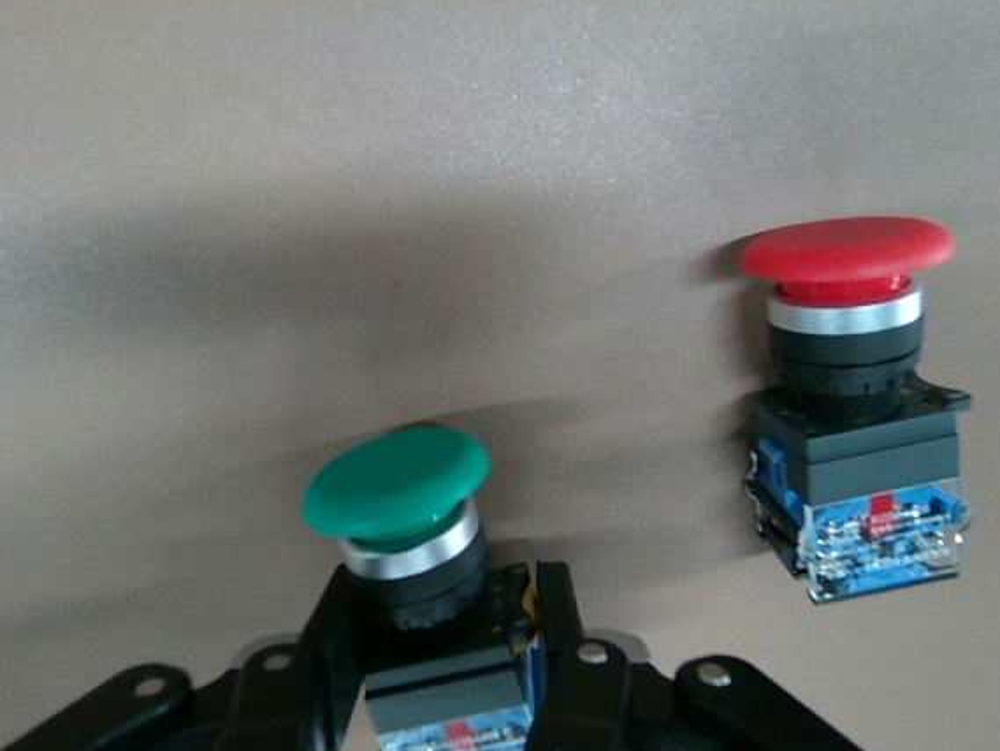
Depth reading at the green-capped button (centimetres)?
13.0 centimetres.
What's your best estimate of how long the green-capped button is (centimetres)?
3.8 centimetres.
